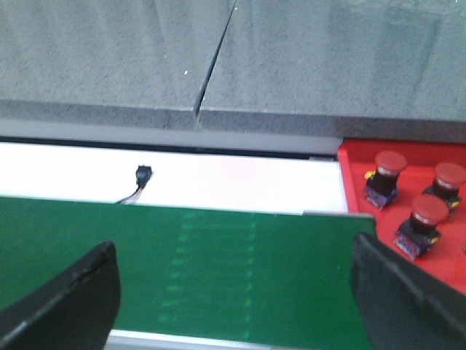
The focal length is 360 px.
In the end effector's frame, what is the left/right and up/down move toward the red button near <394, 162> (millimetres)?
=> right 197 millimetres; down 81 millimetres
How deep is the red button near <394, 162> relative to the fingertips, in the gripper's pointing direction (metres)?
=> about 0.325 metres
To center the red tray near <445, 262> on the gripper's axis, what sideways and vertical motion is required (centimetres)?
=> right 24.9 centimetres; down 18.4 centimetres
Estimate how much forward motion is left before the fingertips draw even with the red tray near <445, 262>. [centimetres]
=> about 26.5 centimetres
